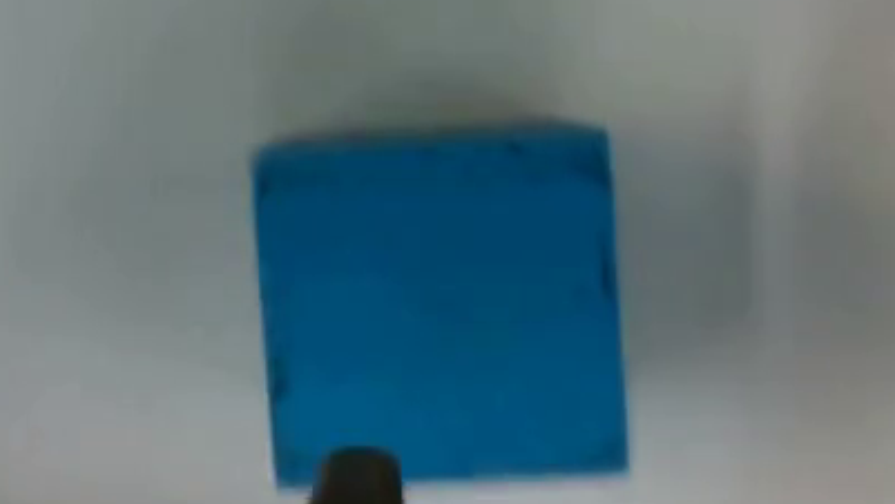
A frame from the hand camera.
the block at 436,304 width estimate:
5.1 centimetres
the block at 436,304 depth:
19.5 centimetres
